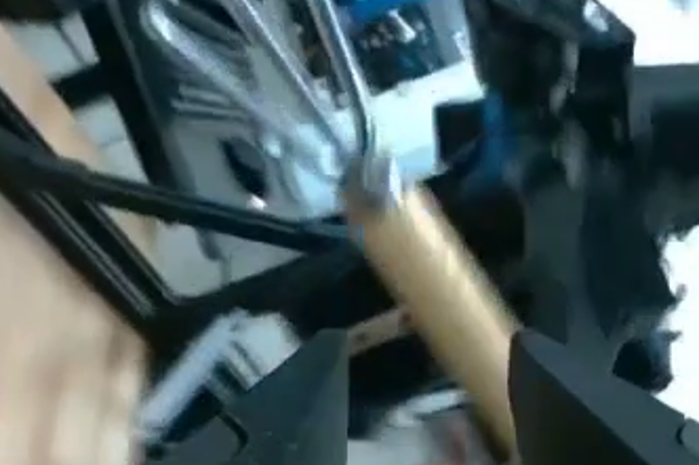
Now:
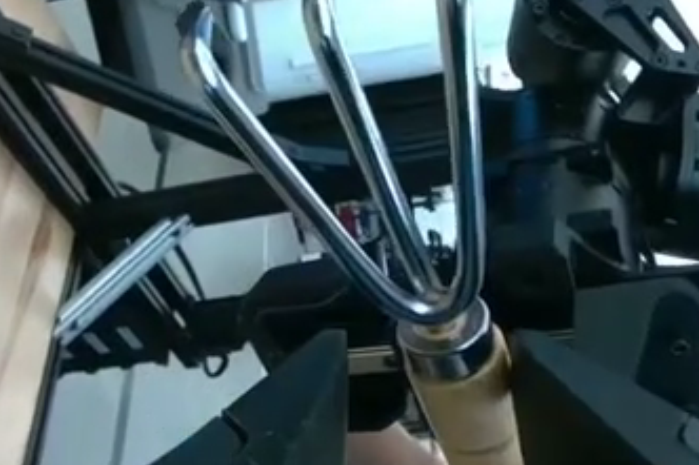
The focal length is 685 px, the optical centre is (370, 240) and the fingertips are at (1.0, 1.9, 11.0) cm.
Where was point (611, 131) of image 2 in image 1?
[574, 110]
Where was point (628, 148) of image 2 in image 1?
[589, 120]
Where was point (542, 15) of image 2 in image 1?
[485, 27]
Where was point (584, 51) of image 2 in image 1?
[533, 50]
